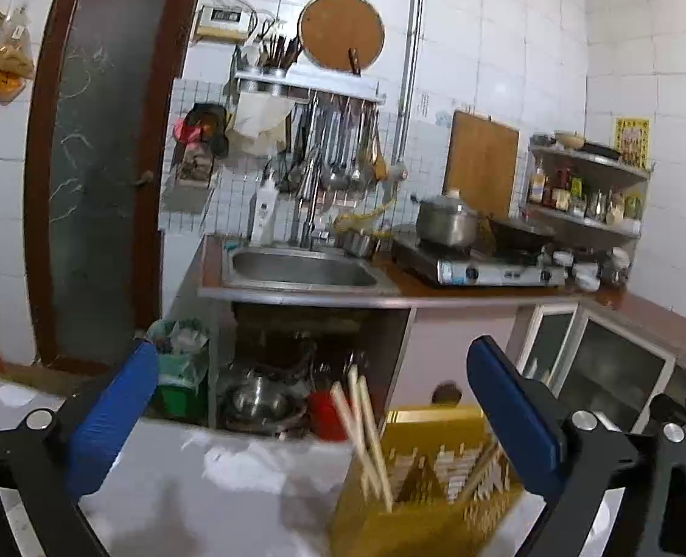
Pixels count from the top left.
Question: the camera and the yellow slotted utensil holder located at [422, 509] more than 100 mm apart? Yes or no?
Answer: yes

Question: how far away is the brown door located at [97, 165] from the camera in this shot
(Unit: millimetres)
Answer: approx. 1184 mm

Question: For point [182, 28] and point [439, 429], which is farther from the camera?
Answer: point [182, 28]

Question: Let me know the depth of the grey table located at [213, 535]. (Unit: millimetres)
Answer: approx. 293 mm

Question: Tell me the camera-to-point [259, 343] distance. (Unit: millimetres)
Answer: approx. 1517 mm

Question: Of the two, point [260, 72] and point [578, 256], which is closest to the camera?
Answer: point [260, 72]

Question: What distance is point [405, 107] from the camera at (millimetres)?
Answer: approx. 1465 mm

